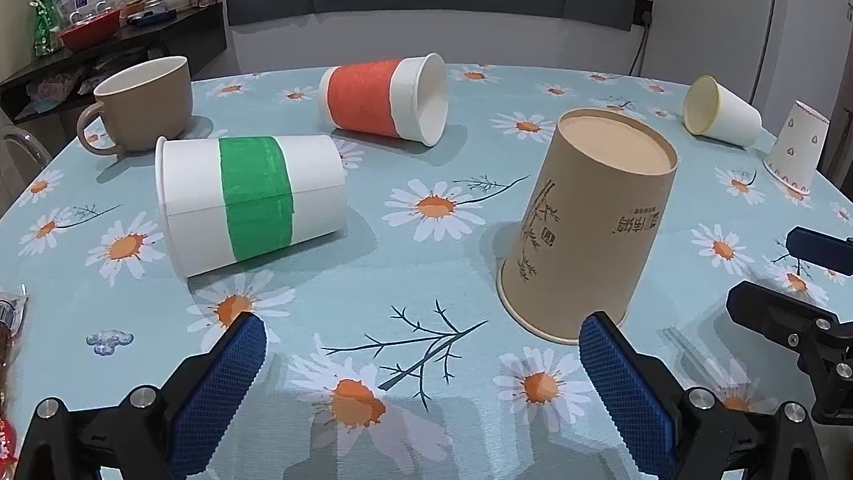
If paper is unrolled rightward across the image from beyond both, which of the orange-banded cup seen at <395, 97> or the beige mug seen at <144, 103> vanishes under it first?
The beige mug.

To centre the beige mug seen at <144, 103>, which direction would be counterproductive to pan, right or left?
Right.

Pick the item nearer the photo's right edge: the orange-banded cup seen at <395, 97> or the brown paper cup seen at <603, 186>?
The brown paper cup.

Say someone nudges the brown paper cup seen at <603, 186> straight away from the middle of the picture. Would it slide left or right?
Right.

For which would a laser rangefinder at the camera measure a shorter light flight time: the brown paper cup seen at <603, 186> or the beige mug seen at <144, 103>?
The brown paper cup.

